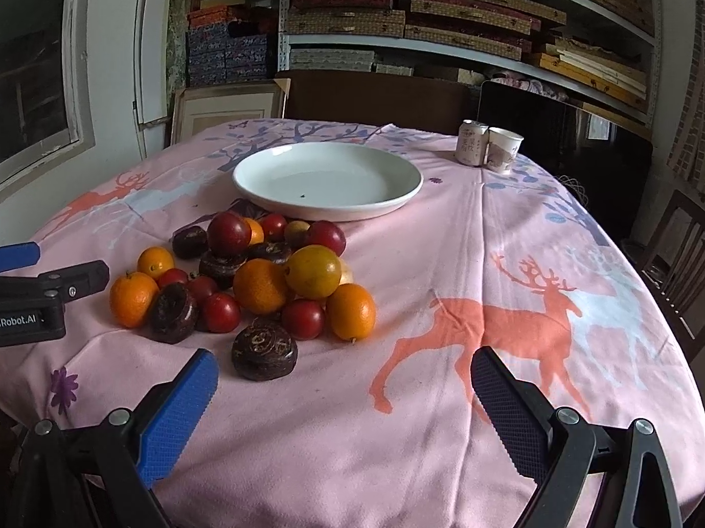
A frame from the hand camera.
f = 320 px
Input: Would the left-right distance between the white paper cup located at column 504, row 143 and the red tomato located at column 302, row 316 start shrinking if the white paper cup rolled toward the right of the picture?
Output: no
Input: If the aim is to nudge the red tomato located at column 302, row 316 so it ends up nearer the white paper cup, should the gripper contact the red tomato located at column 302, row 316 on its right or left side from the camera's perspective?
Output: left
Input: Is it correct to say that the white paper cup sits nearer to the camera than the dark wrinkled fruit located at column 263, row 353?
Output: no
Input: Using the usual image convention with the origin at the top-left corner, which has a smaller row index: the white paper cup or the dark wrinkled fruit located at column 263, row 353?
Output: the white paper cup
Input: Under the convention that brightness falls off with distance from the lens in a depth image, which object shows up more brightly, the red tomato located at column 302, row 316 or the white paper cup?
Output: the red tomato
